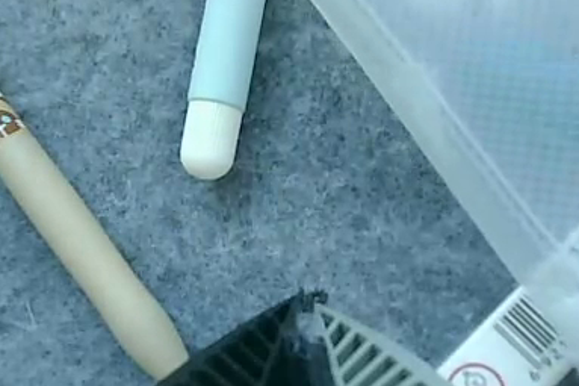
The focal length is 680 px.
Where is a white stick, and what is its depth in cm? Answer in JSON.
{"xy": [229, 28], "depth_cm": 13.6}
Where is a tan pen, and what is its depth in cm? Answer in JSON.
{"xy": [11, 149], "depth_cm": 14.0}
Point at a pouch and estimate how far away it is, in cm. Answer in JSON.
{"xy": [523, 43], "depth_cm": 12.9}
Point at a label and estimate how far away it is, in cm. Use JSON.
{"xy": [523, 347], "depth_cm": 11.3}
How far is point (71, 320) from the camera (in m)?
0.143
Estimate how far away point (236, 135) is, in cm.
13.7
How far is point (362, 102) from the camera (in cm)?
13.8
